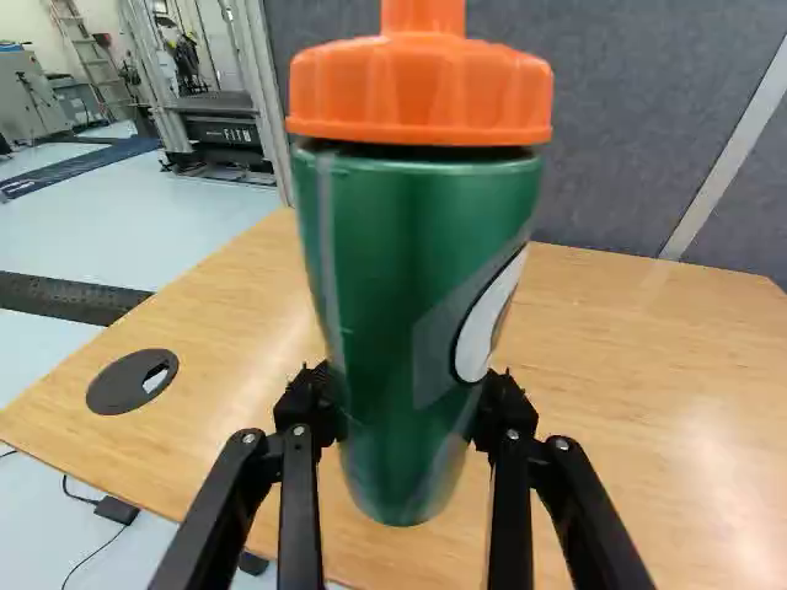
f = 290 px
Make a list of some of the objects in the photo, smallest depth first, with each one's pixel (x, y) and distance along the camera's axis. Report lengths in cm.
- black power adapter: [110, 508], 78.8 cm
- gray machine: [245, 129], 238.8 cm
- metal ladder: [114, 98], 485.4 cm

